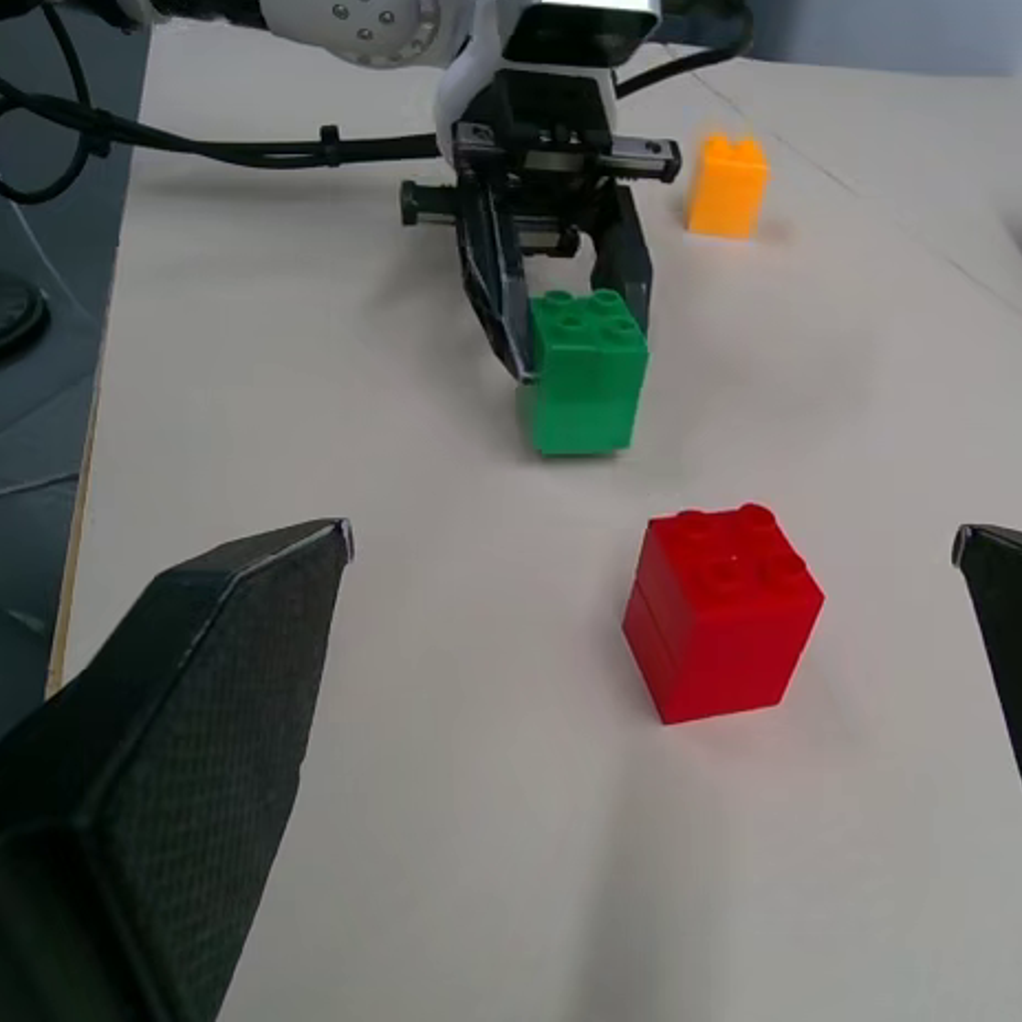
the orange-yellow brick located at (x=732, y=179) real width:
1.4 in
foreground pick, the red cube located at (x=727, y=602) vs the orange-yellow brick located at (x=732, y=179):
the red cube
